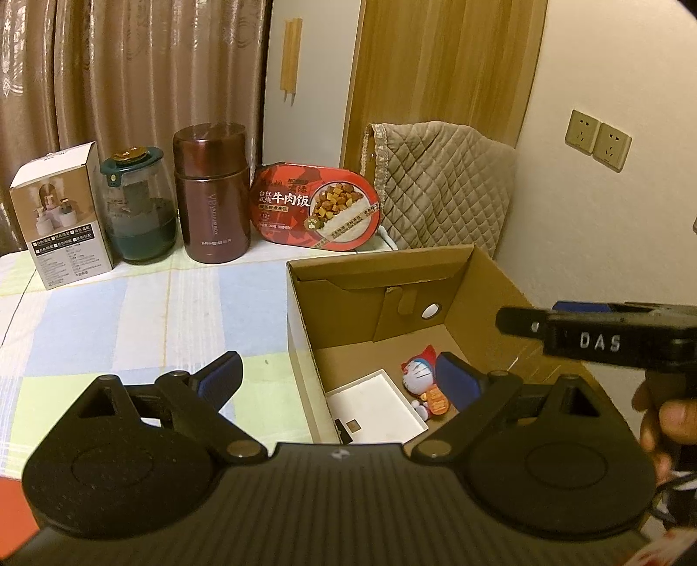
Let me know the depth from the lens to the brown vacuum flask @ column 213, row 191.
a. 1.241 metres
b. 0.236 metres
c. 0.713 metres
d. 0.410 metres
d
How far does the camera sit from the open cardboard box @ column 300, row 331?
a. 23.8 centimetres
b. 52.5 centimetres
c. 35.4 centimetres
a
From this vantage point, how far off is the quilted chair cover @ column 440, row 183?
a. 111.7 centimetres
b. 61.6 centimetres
b
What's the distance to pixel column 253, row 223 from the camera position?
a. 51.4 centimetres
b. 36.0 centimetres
a
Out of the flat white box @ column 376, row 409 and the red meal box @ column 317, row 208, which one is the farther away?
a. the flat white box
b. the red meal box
b
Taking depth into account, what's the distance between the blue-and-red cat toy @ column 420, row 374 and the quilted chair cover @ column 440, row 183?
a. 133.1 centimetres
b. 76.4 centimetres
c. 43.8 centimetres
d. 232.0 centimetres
c
